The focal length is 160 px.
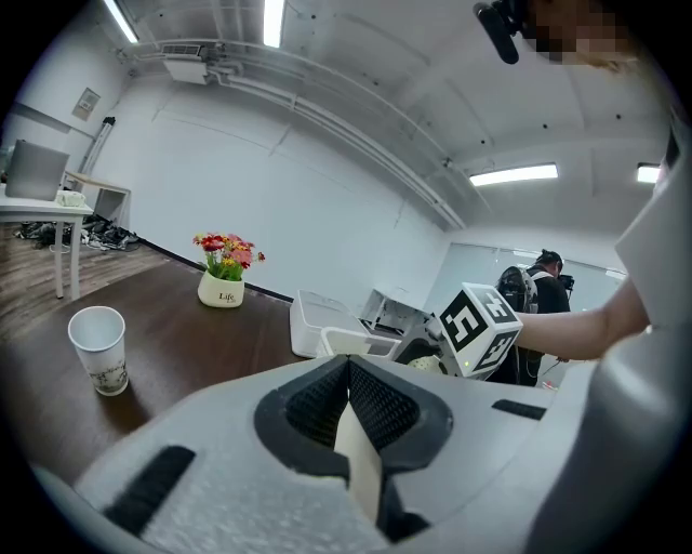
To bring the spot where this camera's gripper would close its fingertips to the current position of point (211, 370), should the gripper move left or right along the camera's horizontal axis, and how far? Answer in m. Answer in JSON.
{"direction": "left", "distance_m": 0.227}

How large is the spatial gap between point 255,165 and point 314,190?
100.1 cm

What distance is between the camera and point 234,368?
0.230 metres

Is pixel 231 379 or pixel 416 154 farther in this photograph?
pixel 416 154

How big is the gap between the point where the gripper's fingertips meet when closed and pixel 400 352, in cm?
19.4

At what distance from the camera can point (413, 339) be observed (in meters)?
0.250

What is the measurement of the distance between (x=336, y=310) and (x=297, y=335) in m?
0.202

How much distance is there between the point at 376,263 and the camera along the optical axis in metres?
3.004

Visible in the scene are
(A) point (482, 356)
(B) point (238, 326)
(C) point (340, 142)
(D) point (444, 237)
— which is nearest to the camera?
(A) point (482, 356)

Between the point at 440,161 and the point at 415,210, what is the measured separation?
107.1 centimetres

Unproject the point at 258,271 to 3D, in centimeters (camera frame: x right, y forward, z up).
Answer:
(-134.7, 236.9, 7.0)

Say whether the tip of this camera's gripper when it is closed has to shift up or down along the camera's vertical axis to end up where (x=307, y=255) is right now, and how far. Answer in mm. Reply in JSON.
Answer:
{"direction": "up", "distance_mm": 370}

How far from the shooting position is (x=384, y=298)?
9.323ft

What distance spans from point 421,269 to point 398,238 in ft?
3.057

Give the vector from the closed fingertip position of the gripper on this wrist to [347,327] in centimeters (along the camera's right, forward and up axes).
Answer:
(-0.1, 35.8, -10.0)

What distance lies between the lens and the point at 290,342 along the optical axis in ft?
1.273

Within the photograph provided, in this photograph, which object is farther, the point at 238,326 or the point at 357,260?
the point at 357,260

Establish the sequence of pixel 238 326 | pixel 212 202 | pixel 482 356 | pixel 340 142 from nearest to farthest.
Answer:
pixel 482 356, pixel 238 326, pixel 212 202, pixel 340 142

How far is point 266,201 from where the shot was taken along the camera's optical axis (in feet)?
7.191

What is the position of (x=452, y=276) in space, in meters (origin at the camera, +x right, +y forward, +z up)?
(2.173, 2.961, -0.019)

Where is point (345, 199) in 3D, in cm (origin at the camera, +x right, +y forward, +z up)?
(0.2, 258.8, 127.6)

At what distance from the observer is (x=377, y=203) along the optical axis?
279.3cm

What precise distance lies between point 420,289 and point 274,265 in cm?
302.6

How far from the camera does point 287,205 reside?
230.4 cm

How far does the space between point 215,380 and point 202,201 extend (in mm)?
2837

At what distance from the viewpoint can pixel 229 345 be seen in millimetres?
273

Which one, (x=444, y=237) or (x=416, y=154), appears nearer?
(x=416, y=154)
